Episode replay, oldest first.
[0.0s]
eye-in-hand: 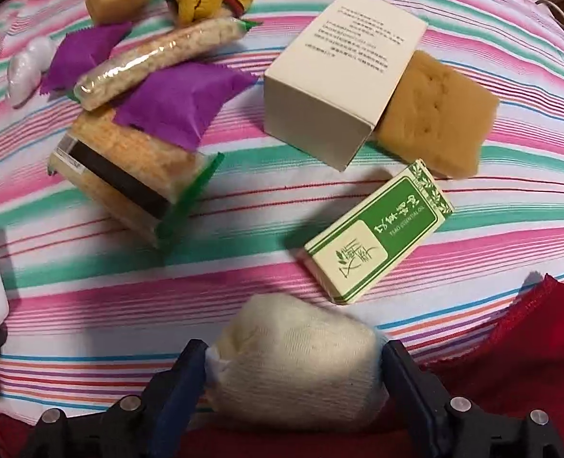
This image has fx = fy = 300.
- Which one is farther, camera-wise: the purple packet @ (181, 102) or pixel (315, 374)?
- the purple packet @ (181, 102)
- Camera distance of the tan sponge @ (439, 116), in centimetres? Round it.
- 13 cm
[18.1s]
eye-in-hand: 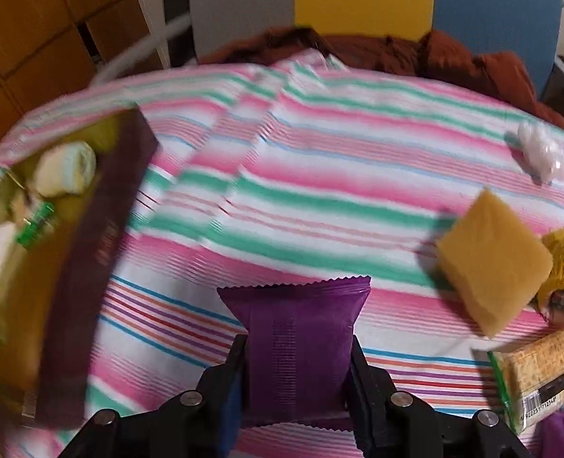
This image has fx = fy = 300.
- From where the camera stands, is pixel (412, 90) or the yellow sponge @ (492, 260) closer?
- the yellow sponge @ (492, 260)
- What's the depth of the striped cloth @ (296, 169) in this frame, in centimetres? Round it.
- 23 cm
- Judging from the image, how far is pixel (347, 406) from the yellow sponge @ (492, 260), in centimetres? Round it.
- 11 cm
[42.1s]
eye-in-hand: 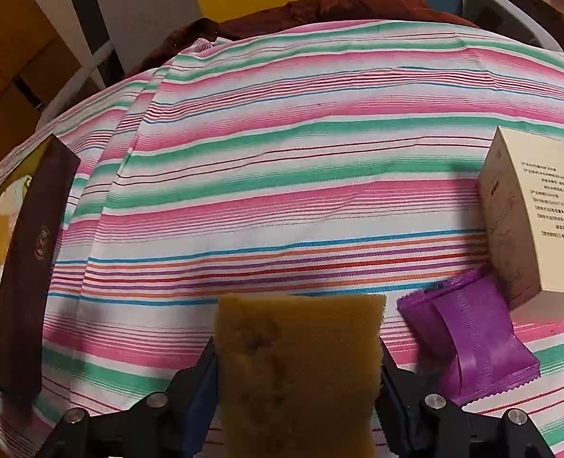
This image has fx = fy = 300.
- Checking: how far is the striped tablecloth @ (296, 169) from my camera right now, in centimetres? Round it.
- 20 cm
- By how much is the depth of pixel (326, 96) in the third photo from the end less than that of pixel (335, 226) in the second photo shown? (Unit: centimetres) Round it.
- 9 cm
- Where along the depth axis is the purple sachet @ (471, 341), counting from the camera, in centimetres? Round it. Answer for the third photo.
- 10 cm
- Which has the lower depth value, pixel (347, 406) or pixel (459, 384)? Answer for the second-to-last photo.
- pixel (347, 406)
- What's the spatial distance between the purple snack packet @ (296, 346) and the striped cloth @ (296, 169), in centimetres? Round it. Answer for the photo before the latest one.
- 16 cm
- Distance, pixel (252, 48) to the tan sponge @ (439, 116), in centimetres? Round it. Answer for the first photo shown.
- 12 cm
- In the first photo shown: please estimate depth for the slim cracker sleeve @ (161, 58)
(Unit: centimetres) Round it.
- 13 cm
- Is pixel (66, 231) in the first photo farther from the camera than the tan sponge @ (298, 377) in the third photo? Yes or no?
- yes
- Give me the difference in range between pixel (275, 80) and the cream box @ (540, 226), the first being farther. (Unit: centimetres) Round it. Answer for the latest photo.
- 17 cm
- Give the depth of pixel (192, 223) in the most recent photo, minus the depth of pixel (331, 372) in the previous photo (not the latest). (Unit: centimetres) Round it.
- 11 cm
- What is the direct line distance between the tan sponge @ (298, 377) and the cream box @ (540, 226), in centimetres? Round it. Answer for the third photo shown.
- 12 cm
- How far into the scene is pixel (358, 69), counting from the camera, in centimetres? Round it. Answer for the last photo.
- 25 cm
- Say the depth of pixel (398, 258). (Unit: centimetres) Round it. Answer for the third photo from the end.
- 12 cm
